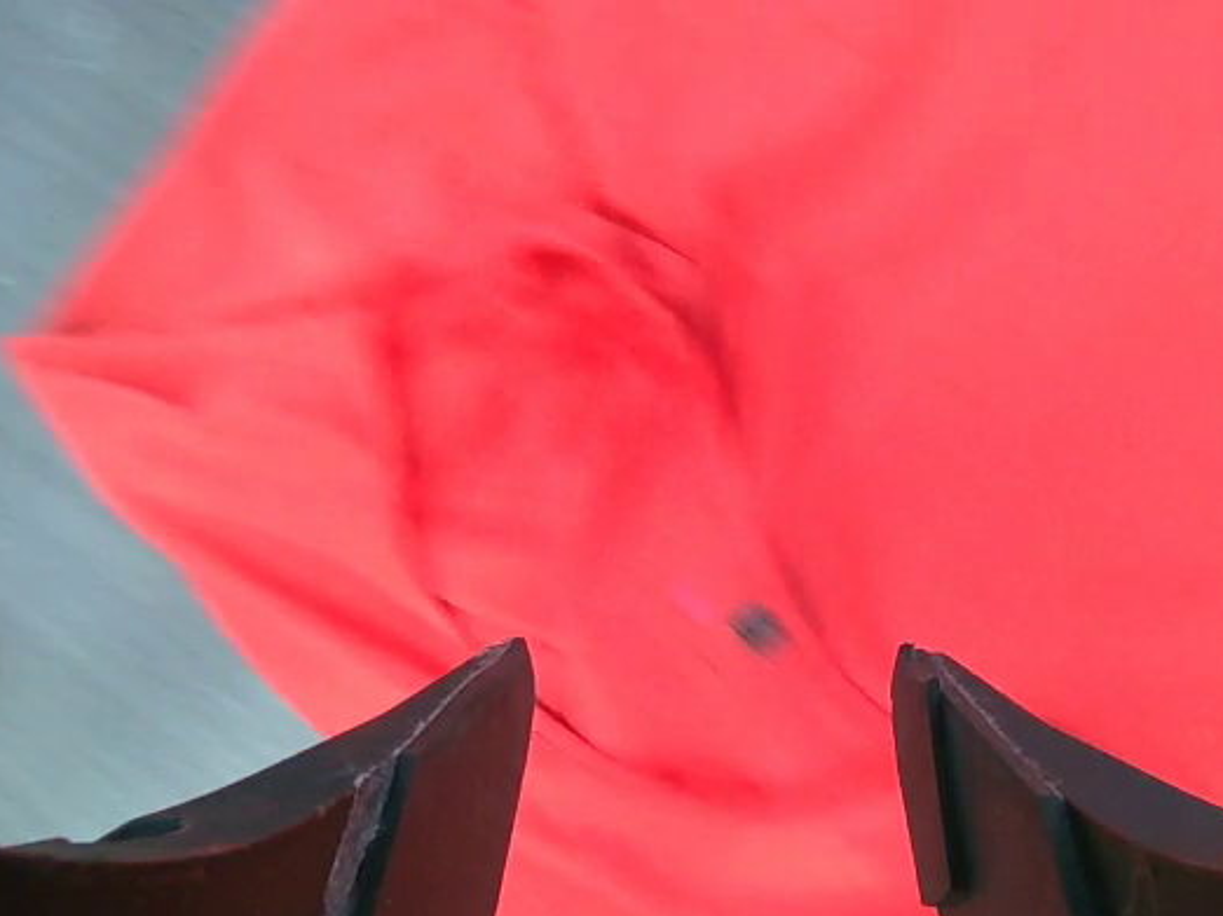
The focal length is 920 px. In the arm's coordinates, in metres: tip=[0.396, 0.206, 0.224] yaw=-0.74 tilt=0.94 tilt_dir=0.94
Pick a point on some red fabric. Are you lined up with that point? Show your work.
Red fabric: at (1027, 340)
Spot straight below the gripper: (795, 642)
Error right in the image ≈ 0.085 m
Error up in the image ≈ 0.113 m
Image right, in the arm's axes = (cos(yaw), sin(yaw)) = (cos(-0.74), sin(-0.74)) = (0.738, -0.674)
Image up, in the arm's axes = (-sin(yaw), cos(yaw)) = (0.674, 0.738)
Move = error right × image right + error up × image up = 0.085 × (0.738, -0.674) + 0.113 × (0.674, 0.738) = (0.139, 0.026) m
Goal = tip + move = (0.396, 0.206) + (0.139, 0.026) = (0.535, 0.232) m
Distance to move = √(0.139² + 0.026²) = 0.141 m
Lined up (within 0.02 m)? 0.141 ≥ 0.02, so no
